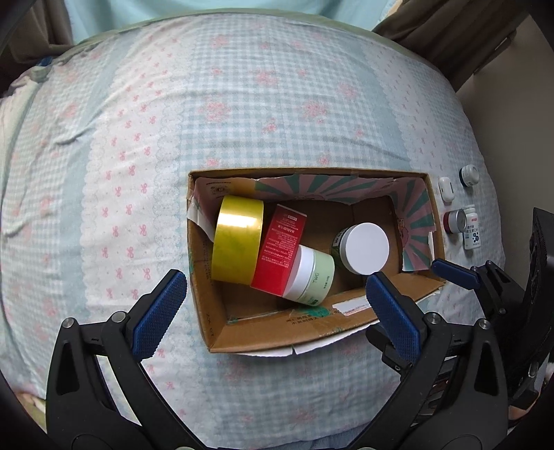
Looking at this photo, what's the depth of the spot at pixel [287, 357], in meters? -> Approximately 0.253 meters.
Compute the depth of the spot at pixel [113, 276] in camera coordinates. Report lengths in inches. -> It's roughly 9.1 inches from the lens.
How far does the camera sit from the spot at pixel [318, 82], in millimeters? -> 361 millimeters from the camera.
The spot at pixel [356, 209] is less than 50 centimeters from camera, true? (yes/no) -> Yes.
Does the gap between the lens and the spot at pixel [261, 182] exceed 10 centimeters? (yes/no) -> Yes.
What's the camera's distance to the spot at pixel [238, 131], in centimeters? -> Roughly 30.7 centimeters from the viewpoint.
